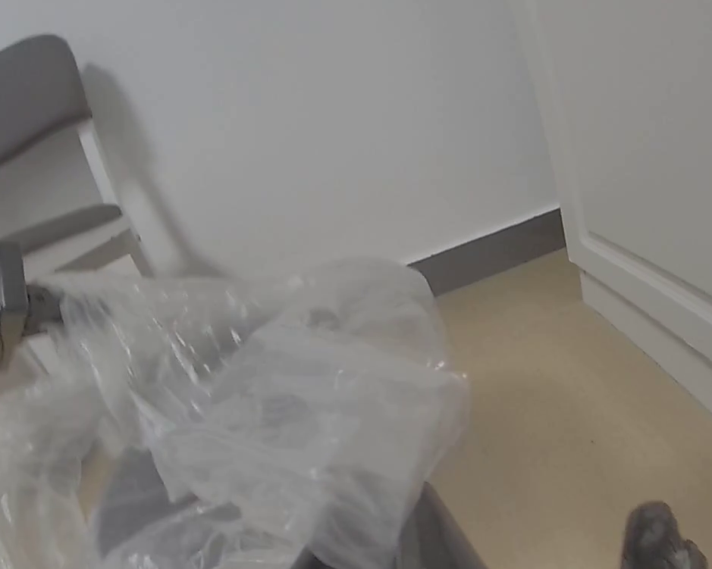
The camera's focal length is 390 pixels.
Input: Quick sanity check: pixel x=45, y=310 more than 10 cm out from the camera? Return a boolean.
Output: True
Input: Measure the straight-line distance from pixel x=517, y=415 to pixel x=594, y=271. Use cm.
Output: Best guess: 23.7 cm.
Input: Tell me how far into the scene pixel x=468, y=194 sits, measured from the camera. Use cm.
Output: Around 75.2 cm.
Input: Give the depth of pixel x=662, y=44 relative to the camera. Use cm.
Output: 22.9 cm or so.
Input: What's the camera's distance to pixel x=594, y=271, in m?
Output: It's about 0.508 m away.
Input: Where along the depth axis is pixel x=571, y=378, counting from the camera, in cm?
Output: 48.7 cm.
